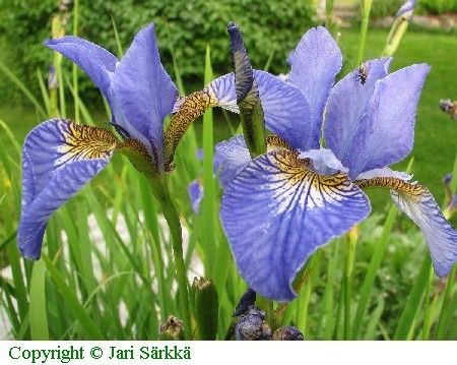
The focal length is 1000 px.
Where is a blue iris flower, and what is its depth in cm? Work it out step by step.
Pixel: (88, 144)
Edge pixels: (17, 242), (153, 26)
Span in pixels = sqrt((153 - 17)^2 + (242 - 26)^2) = 255 px
Physical span: about 8.3 cm
Distance = focal length * physical span / span in pixels = 1000 * 8.3 / 255 = 32.5 cm
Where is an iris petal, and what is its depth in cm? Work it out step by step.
Pixel: (284, 219)
Edge pixels: (238, 265), (343, 174)
Span in pixels = sqrt((343 - 238)^2 + (265 - 174)^2) = 139 px
Physical span: about 4.2 cm
Distance = focal length * physical span / span in pixels = 1000 * 4.2 / 139 = 30.2 cm
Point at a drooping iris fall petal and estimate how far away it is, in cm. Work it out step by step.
Pixel: (57, 173)
Edge pixels: (18, 245), (83, 125)
Span in pixels = sqrt((83 - 18)^2 + (245 - 125)^2) = 136 px
Physical span: about 4.3 cm
Distance = focal length * physical span / span in pixels = 1000 * 4.3 / 136 = 31.6 cm
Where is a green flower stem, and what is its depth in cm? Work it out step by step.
Pixel: (177, 244)
Edge pixels: (160, 175), (191, 336)
Span in pixels = sqrt((191 - 160)^2 + (336 - 175)^2) = 164 px
Physical span: about 5.4 cm
Distance = focal length * physical span / span in pixels = 1000 * 5.4 / 164 = 32.9 cm
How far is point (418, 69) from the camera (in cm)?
34.2
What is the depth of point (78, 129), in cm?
33.5
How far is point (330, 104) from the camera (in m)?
0.354
